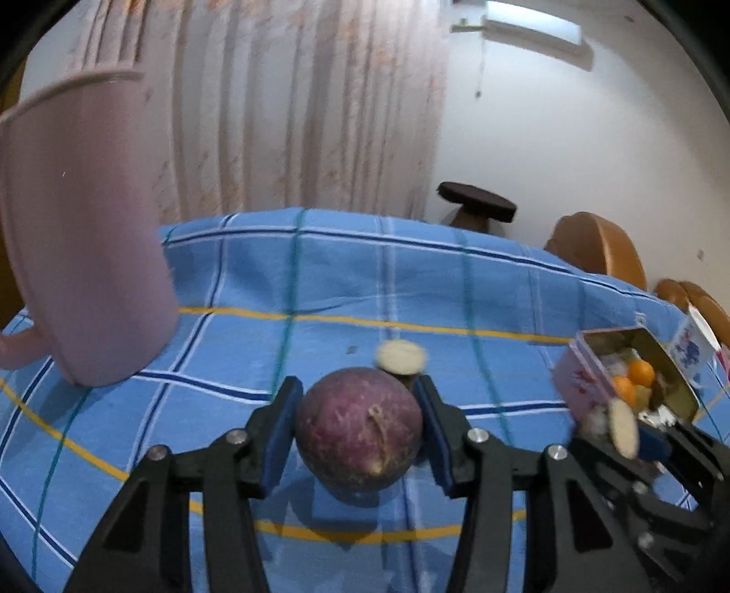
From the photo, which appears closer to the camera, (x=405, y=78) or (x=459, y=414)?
(x=459, y=414)

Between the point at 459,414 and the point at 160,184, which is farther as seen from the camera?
the point at 160,184

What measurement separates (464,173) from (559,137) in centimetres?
95.4

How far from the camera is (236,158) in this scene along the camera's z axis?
78.5 centimetres

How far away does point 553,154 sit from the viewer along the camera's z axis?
5.207 ft

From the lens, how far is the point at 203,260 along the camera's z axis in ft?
0.79

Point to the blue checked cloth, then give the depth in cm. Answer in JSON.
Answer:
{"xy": [320, 283], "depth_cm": 23.3}

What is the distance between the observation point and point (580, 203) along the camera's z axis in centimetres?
165.5

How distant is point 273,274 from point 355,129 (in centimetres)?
124.8

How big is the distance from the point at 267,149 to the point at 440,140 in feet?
5.86

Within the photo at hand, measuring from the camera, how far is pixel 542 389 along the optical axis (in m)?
0.19

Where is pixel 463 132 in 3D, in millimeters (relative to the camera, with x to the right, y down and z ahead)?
(906, -1525, 1886)

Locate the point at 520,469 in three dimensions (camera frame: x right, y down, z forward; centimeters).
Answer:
(4.8, 4.7, 6.3)

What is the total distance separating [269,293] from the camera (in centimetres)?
23.1

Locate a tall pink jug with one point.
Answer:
(82,237)

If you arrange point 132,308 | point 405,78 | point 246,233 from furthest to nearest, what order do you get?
point 405,78 > point 246,233 > point 132,308

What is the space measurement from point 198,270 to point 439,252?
0.758 ft

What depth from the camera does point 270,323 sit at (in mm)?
217

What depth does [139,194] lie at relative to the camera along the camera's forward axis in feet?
0.44

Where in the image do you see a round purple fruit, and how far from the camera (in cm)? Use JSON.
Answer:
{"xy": [358, 438], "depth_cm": 8.0}
